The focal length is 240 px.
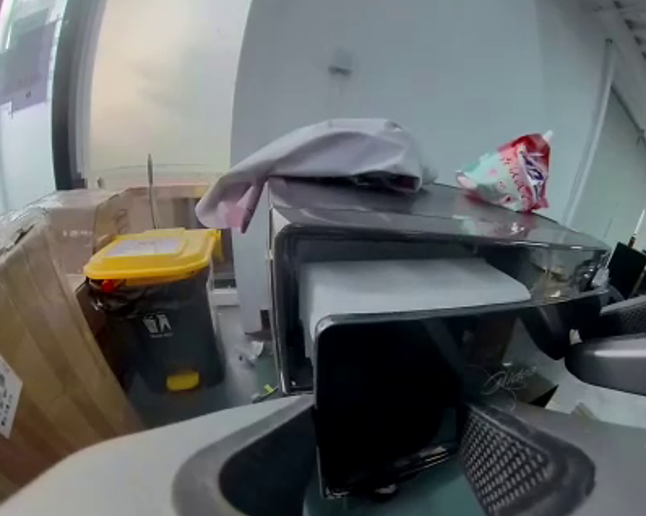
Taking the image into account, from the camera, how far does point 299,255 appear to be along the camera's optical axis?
0.505 feet

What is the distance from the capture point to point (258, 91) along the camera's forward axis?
0.814 metres

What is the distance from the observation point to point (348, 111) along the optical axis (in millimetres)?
897

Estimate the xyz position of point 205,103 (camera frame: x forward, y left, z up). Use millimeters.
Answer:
(1081, 595, 738)

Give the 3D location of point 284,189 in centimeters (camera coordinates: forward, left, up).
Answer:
(21.1, 3.4, 5.9)

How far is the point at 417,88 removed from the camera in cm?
88.3

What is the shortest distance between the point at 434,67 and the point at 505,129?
543 millimetres

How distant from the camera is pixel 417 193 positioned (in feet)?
1.025

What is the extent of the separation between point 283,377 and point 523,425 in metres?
0.174

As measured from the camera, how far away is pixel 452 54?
2.687 ft

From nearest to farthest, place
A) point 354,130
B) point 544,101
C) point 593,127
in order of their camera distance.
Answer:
point 354,130 → point 544,101 → point 593,127

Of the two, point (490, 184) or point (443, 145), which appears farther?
point (443, 145)

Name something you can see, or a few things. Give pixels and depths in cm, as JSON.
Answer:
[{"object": "yellow-lidded bin", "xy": [159, 294], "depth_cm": 68.0}, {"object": "cloth", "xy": [322, 159], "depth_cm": 28.6}]

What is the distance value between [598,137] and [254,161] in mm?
2451

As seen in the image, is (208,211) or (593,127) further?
(593,127)

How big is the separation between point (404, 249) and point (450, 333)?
0.224 ft

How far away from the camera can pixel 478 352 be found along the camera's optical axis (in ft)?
0.270

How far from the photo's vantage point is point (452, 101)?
0.918 meters
